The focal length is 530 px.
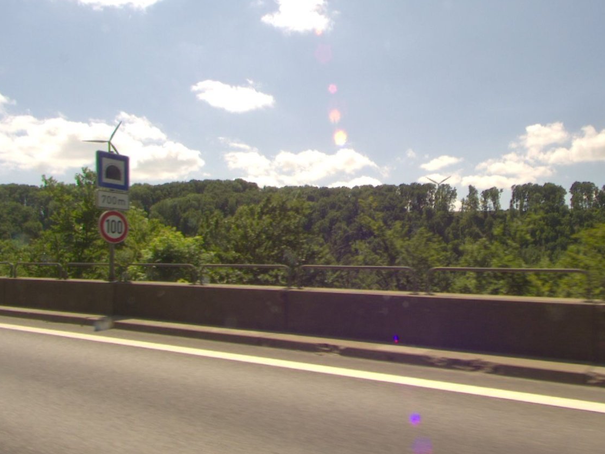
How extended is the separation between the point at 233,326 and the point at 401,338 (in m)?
3.47

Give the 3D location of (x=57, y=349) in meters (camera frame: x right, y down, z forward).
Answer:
(-3.85, 1.88, 8.95)

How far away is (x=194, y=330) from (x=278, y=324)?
1592mm

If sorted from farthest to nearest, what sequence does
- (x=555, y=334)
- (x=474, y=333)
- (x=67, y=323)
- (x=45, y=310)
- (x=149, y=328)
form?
(x=45, y=310) > (x=67, y=323) > (x=149, y=328) > (x=474, y=333) > (x=555, y=334)

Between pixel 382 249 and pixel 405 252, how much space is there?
0.82 meters

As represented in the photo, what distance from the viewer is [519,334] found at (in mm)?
6648

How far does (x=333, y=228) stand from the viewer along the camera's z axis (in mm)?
19146

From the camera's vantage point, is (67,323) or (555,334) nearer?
(555,334)

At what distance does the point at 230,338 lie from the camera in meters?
9.09

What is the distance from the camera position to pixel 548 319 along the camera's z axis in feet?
21.1

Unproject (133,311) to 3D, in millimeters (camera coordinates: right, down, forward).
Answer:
(-3588, 1769, 11926)

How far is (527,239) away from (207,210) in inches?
656

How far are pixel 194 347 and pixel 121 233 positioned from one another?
5497 mm

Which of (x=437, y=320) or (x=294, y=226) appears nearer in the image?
(x=437, y=320)

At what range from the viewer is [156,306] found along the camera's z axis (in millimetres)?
11457

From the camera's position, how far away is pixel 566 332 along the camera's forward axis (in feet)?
20.6

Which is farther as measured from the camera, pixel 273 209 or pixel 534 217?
pixel 273 209

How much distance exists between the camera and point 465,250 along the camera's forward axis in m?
15.8

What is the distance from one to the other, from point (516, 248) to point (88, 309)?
11.4 m

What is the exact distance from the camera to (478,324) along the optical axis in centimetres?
703

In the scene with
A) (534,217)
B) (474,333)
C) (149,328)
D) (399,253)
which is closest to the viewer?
(474,333)

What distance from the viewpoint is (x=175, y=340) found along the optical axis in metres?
9.45

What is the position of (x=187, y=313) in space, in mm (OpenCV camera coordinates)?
(-2248, 1658, 10831)
